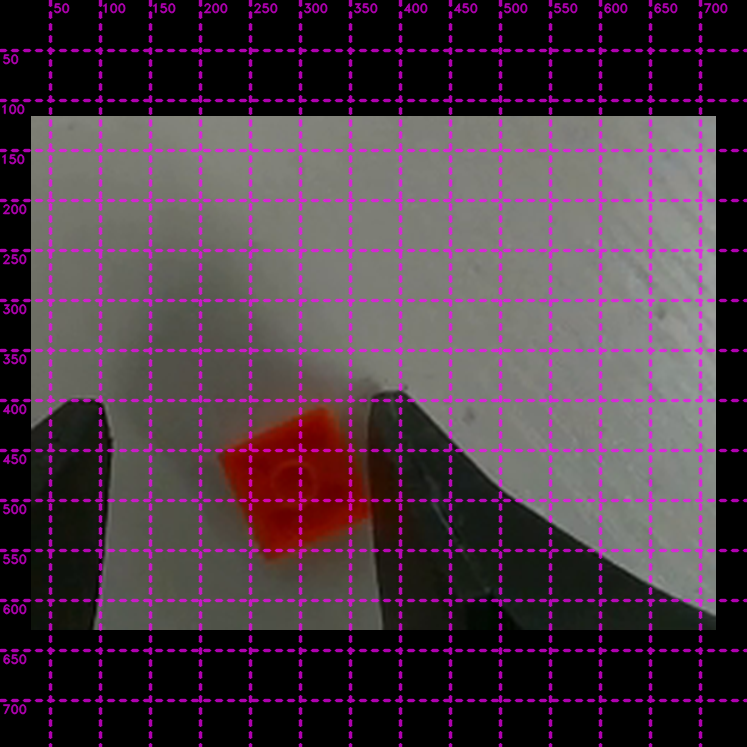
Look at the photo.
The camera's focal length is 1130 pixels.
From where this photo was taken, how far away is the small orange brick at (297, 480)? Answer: Around 15.1 centimetres
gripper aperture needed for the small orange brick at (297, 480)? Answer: Around 1.7 centimetres
